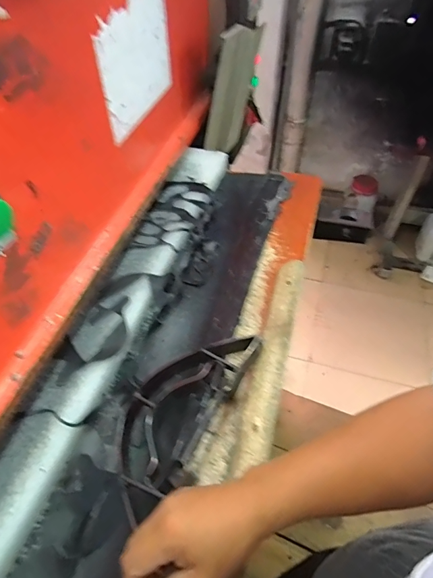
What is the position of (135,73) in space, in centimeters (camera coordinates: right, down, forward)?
(-12.7, -33.7, 62.6)

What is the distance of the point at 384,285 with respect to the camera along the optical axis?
202.3 cm

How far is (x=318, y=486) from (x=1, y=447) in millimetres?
358

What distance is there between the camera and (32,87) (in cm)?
41.6

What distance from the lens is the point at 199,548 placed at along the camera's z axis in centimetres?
31.5

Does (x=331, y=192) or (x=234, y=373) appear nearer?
(x=234, y=373)

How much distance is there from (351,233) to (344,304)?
1.26 m

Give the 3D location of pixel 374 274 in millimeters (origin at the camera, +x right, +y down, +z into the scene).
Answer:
(813, -75, 2051)

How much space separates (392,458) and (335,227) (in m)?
0.58

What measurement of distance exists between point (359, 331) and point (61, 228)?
68.90 inches

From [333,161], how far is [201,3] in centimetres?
154.2

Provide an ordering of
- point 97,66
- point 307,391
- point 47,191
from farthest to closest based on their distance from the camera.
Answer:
point 307,391 > point 97,66 > point 47,191

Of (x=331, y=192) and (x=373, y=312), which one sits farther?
(x=331, y=192)

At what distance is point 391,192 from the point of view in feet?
7.48

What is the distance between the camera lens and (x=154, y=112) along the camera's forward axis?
75.3cm

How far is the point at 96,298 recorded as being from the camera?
598mm

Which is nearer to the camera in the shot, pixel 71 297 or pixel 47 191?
pixel 47 191

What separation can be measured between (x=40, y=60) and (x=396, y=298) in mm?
1951

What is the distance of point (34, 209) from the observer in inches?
18.11

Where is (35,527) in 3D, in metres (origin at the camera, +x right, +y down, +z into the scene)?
(-0.200, 0.262, 0.441)

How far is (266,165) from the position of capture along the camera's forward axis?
2178 millimetres

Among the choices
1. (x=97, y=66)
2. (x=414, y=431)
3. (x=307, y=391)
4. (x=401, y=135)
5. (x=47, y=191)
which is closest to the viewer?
(x=414, y=431)

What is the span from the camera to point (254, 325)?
1.979 ft
